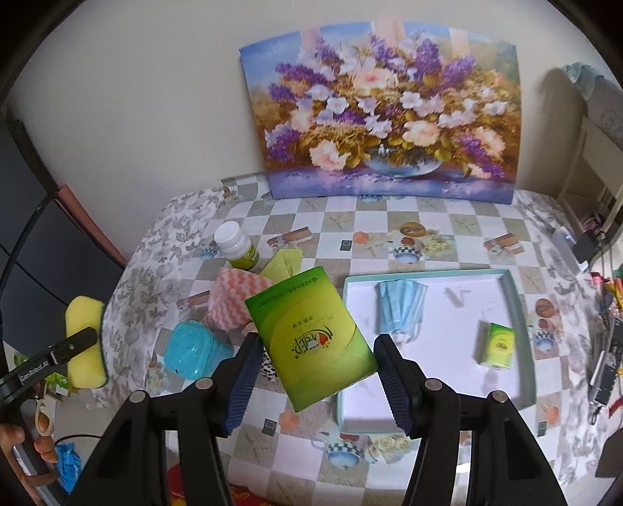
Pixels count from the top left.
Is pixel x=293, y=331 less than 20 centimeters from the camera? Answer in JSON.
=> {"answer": true}
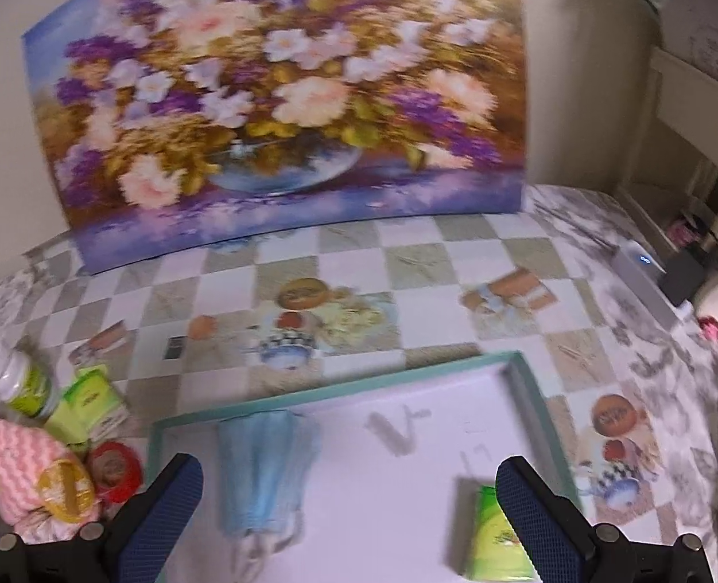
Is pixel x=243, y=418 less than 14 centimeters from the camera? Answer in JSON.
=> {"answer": false}
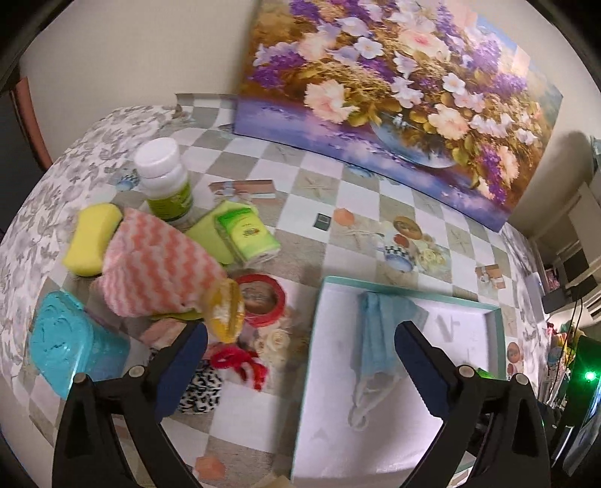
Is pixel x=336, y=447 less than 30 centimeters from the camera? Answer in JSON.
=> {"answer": true}
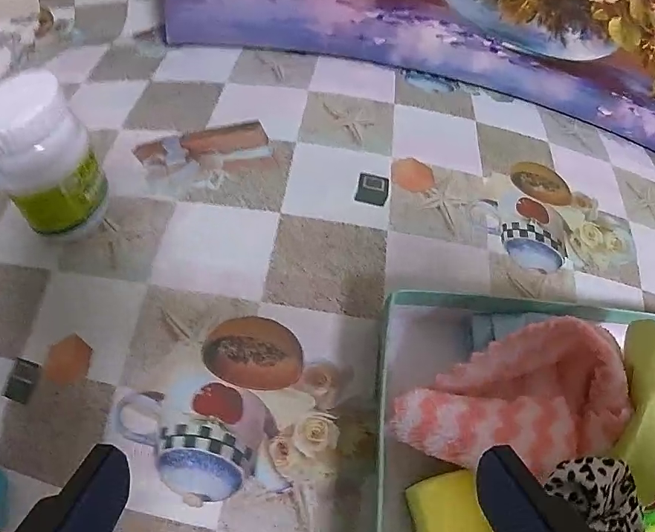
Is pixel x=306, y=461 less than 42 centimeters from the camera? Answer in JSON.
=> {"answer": true}
